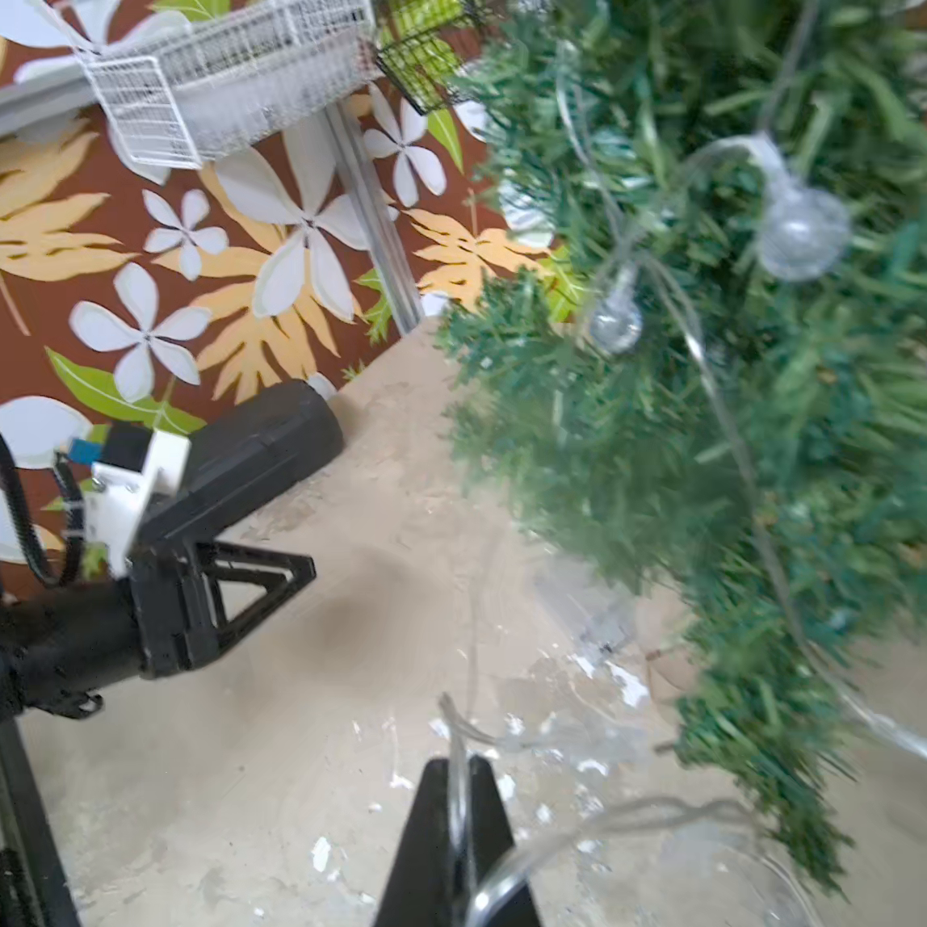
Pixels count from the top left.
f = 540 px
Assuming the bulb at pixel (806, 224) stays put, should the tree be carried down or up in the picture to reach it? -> Up.
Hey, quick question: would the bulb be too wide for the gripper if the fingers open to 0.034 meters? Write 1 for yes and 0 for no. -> 0
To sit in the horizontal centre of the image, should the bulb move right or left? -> Left.
